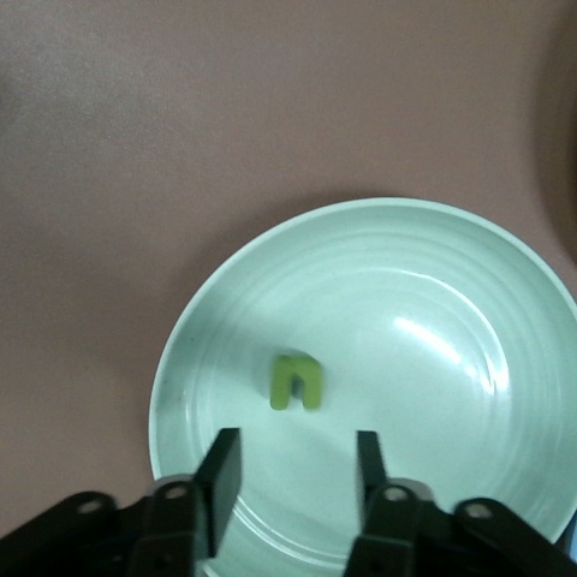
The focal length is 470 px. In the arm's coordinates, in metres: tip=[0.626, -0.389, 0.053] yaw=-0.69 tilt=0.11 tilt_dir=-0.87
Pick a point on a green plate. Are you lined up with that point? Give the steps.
Green plate: pixel (450, 343)
Going straight down, the gripper lands at: (292, 415)
Error right in the image ~ 0.075 m
Error up in the image ~ 0.031 m
Image right, in the arm's axes = (cos(yaw), sin(yaw)) = (cos(-0.69), sin(-0.69)) = (0.771, -0.637)
Image up, in the arm's axes = (-sin(yaw), cos(yaw)) = (0.637, 0.771)
Move = error right * image right + error up * image up = 0.075 * (0.771, -0.637) + 0.031 * (0.637, 0.771) = (0.078, -0.024) m
Target = tip + move = (0.626, -0.389) + (0.078, -0.024) = (0.704, -0.413) m
Distance to move = sqrt(0.078**2 + (-0.024)**2) = 0.082 m
Lined up (within 0.02 m)? 0.082 >= 0.02, so no
